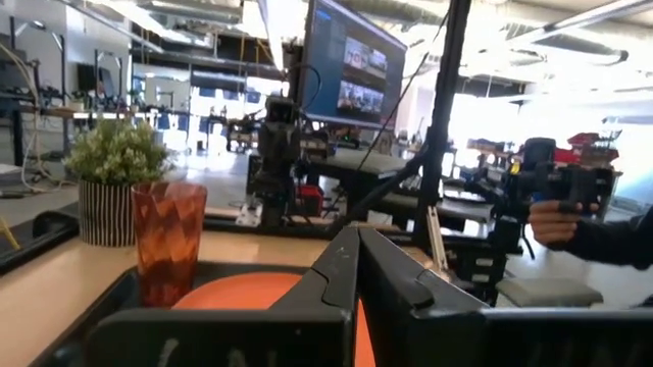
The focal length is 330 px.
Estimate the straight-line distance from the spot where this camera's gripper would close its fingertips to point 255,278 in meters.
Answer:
0.421

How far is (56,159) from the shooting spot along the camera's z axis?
4059mm

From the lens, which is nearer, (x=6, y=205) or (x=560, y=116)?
(x=6, y=205)

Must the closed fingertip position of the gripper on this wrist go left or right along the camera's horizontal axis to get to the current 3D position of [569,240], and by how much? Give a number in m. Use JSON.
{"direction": "right", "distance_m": 0.424}

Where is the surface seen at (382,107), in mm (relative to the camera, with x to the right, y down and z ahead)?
(240, -363, 1506)

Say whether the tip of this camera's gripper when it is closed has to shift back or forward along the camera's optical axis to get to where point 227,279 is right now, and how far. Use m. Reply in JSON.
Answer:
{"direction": "forward", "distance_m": 0.362}

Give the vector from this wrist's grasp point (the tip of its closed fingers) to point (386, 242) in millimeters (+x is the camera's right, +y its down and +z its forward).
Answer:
(5, -4, -19)

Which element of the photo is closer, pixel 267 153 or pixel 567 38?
pixel 267 153

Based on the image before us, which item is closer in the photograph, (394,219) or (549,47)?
(394,219)

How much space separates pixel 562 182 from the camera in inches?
23.25

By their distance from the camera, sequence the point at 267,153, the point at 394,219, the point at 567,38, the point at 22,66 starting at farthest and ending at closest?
the point at 567,38, the point at 22,66, the point at 394,219, the point at 267,153

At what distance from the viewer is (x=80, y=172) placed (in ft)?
1.835

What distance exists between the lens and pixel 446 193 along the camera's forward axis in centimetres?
116.9

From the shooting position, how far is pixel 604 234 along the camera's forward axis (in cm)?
59.1

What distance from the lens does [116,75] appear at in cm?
479.6

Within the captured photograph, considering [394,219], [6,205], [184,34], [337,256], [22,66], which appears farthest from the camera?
[184,34]

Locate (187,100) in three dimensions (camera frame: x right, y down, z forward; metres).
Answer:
(-2.231, -1.362, 5.162)

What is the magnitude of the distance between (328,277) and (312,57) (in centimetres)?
110.0

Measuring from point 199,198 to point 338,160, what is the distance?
726mm

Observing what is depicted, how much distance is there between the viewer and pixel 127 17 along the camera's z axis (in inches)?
193.23

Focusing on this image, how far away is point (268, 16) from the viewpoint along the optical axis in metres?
4.531

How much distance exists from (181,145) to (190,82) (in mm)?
1056

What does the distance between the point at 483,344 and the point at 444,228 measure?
0.962 meters

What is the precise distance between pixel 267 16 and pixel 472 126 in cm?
336.5

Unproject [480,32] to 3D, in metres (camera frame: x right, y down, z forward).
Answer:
(2.130, -2.195, 4.637)

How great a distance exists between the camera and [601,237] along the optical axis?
1.940 feet

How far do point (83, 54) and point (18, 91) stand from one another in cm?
127.6
